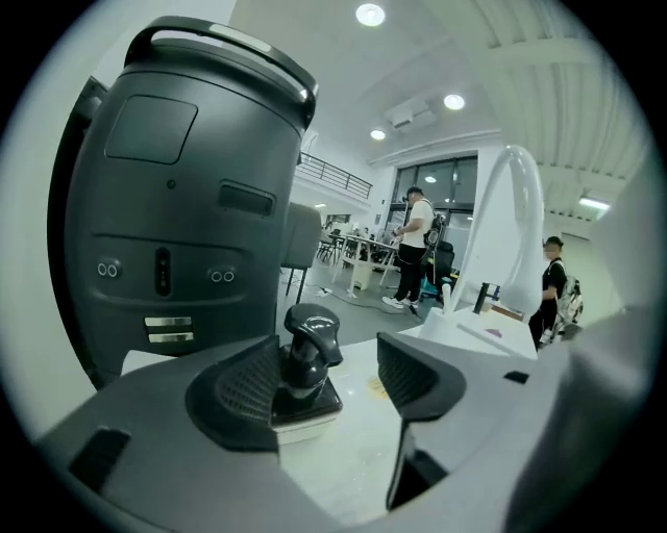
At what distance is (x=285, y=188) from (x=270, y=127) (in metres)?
0.14

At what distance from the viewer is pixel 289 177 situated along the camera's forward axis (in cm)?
35.7

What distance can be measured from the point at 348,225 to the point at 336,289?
13.618 ft

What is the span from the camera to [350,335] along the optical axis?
1.14m

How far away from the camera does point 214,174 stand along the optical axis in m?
0.22

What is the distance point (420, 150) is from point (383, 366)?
6.00 m

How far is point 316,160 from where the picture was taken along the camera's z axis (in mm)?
4702

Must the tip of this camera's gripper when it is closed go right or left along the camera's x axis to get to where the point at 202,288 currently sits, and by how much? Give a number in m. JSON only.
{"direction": "left", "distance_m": 0.263}

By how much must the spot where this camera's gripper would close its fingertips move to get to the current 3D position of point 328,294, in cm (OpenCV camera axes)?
(-3.2, 33.3, 169.9)

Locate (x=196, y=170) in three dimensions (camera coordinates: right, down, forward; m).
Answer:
(-0.234, -0.159, 0.199)

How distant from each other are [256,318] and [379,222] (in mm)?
5844

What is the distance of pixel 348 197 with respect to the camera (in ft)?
18.62

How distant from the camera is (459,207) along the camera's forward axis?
3.46 metres

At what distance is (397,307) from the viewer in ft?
5.95

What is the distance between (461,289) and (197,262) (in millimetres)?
486

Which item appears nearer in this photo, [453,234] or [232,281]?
[232,281]

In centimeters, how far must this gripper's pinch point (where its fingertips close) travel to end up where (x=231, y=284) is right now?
29.2

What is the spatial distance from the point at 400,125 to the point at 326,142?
2.44m

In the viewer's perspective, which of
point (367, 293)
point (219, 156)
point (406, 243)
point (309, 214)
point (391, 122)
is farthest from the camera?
point (391, 122)

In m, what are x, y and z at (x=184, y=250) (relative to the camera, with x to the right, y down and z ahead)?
(-0.264, -0.020, 0.223)

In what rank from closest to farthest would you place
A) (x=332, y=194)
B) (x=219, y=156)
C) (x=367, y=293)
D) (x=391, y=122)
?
(x=219, y=156)
(x=367, y=293)
(x=391, y=122)
(x=332, y=194)

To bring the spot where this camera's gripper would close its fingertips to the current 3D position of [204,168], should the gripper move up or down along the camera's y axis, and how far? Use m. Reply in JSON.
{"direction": "up", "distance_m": 0.219}

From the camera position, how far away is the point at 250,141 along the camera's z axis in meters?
0.25

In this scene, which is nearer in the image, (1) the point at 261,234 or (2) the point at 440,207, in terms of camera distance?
(1) the point at 261,234

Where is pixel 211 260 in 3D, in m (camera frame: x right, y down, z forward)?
(-0.232, -0.001, 0.261)

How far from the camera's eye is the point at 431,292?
2471 millimetres

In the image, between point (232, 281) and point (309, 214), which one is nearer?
point (232, 281)
